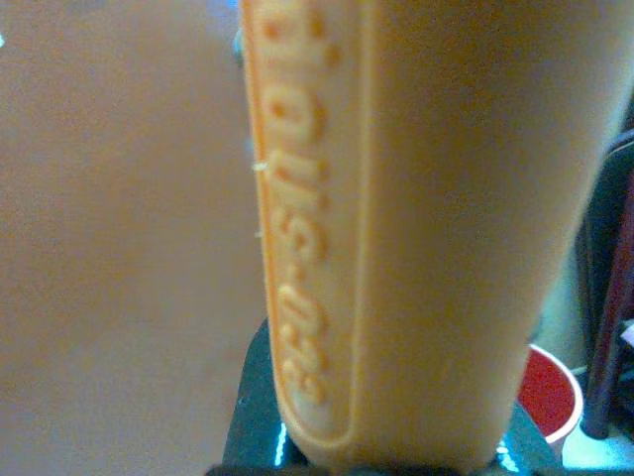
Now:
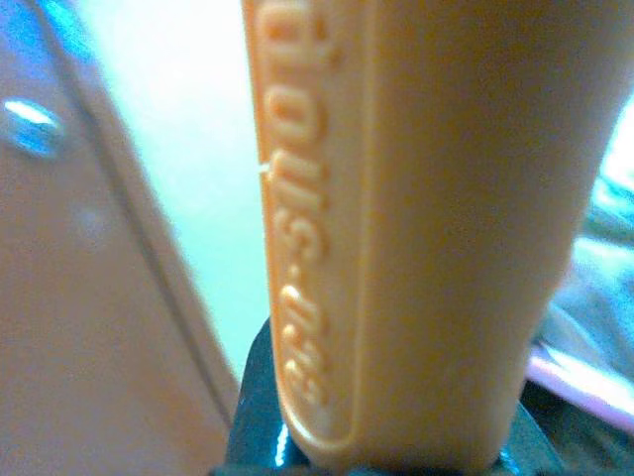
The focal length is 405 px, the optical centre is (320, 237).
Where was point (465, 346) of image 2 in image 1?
moved
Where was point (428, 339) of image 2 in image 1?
moved
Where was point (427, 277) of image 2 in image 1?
moved
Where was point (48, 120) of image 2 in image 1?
hidden
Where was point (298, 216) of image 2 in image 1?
moved
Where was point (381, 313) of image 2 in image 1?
moved
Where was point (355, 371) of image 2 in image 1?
moved
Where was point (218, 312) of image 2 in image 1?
hidden
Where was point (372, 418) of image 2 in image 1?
moved
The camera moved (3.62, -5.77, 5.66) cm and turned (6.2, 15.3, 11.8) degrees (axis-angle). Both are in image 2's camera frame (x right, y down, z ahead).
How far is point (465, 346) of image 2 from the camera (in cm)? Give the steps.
Same point in image 1: it moved, so can't triangulate
Estimated depth ≈ 5.4 cm
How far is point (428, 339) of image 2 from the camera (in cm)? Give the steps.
Same point in image 1: it moved, so can't triangulate
Estimated depth ≈ 5.4 cm
